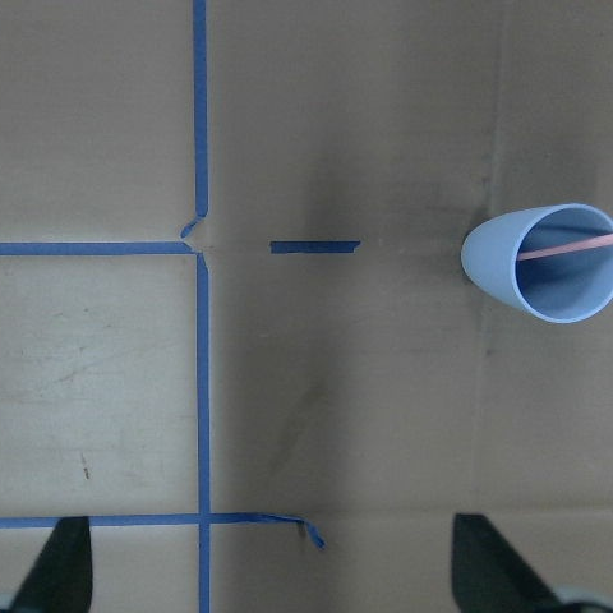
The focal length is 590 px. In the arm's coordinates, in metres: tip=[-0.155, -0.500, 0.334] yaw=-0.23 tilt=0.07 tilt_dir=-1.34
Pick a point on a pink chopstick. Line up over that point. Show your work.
Pink chopstick: at (588, 245)
Spot straight below the gripper: (231, 310)
Offset right in the image ≈ 0.240 m
Offset up in the image ≈ 0.055 m
Image right, in the arm's axes = (cos(yaw), sin(yaw)) = (cos(-0.23), sin(-0.23)) = (0.974, -0.228)
Image up, in the arm's axes = (-sin(yaw), cos(yaw)) = (0.228, 0.974)
Move = offset right × image right + offset up × image up = 0.240 × (0.974, -0.228) + 0.055 × (0.228, 0.974) = (0.246, -0.001) m
Target = tip + move = (-0.155, -0.500) + (0.246, -0.001) = (0.091, -0.501) m
Length of the move = √(0.246² + (-0.001)²) = 0.246 m
Lined up before moving (within 0.02 m)? 0.246 ≥ 0.02, so no
